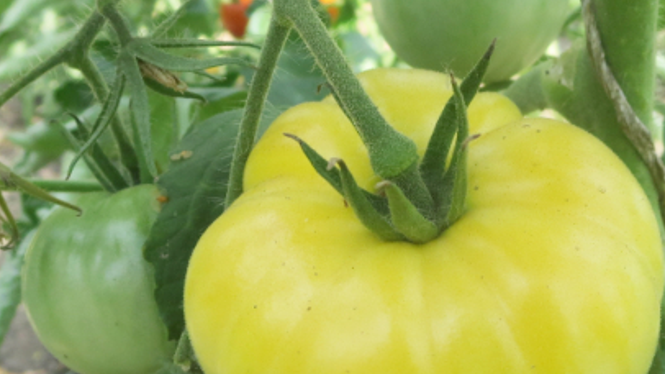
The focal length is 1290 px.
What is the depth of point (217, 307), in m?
0.25
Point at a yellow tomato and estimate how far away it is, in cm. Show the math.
Position in the image: (428, 312)
Opposite edges: (189, 332), (660, 279)
Size in the image = sqrt((660 - 189)**2 + (332 - 279)**2) = 474 px
Real size ~ 9.0 cm
Depth = focal length * real size / size in the image = 1290 * 9.0 / 474 = 24.5 cm
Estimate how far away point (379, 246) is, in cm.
25.4
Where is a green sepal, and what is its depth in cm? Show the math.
Position in the image: (451, 122)
Opposite edges: (425, 182), (493, 41)
Size in the image = sqrt((493 - 425)**2 + (182 - 41)**2) = 157 px
Real size ~ 3.1 cm
Depth = focal length * real size / size in the image = 1290 * 3.1 / 157 = 25.5 cm
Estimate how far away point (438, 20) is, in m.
0.39
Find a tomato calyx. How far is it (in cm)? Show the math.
Position in the image: (421, 182)
Opposite edges: (361, 222), (495, 43)
Size in the image = sqrt((495 - 361)**2 + (222 - 43)**2) = 224 px
Real size ~ 4.4 cm
Depth = focal length * real size / size in the image = 1290 * 4.4 / 224 = 25.3 cm
